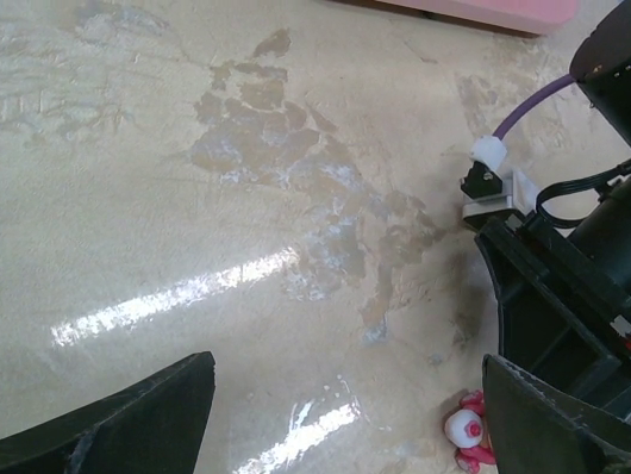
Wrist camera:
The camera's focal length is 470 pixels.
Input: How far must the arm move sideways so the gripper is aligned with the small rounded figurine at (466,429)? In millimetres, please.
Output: right: 64 millimetres
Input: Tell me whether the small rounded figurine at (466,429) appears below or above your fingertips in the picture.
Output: below
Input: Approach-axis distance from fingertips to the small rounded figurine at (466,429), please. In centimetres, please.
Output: approximately 3.9 centimetres
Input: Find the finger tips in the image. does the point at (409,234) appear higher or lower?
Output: higher
